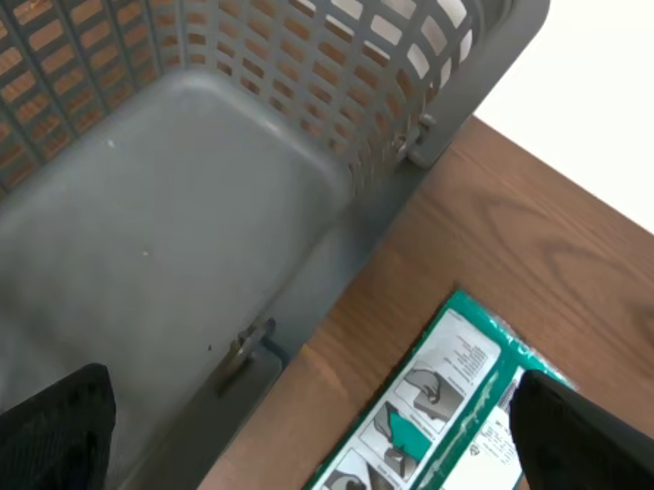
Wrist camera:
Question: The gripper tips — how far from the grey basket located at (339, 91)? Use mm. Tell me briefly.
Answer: Close to 343mm.

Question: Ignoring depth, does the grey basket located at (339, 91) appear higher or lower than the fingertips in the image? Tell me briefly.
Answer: The grey basket located at (339, 91) is higher in the image.

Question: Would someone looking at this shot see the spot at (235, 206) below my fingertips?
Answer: No.

